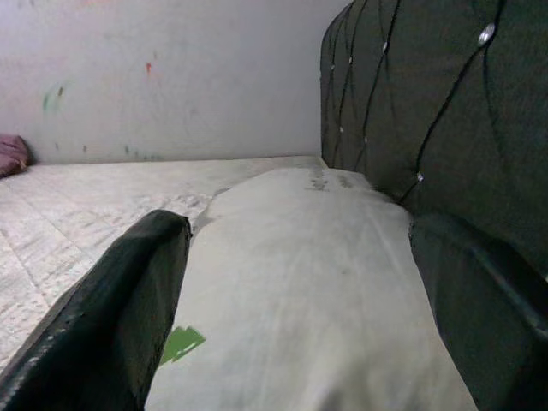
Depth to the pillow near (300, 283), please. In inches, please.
10.1 inches.
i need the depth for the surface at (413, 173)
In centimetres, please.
47.4 centimetres.
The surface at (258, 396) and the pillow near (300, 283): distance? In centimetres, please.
8.4 centimetres.
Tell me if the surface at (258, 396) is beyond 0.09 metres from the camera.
Yes.
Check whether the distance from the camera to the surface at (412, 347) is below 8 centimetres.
No.
